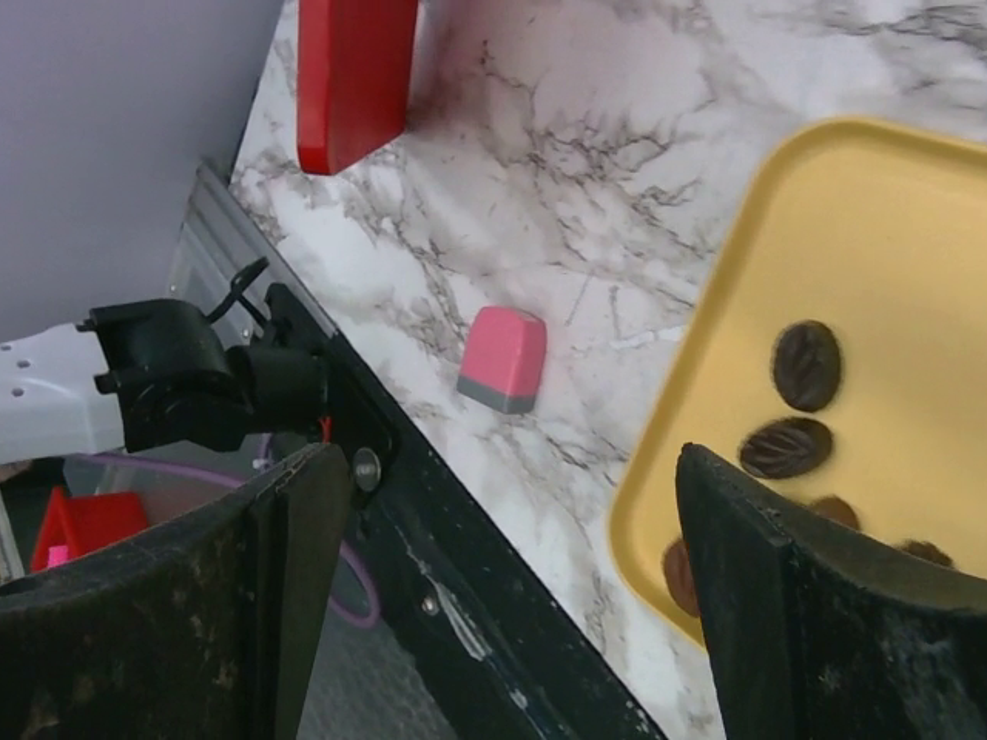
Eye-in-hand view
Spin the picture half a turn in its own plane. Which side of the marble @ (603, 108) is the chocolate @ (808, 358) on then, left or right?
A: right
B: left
B: left
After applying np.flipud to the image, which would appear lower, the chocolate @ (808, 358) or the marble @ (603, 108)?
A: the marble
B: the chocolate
A: the marble
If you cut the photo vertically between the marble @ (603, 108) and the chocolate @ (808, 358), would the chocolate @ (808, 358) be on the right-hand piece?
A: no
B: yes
B: yes
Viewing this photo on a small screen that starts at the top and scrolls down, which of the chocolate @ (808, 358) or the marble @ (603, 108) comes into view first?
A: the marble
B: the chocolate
A: the marble
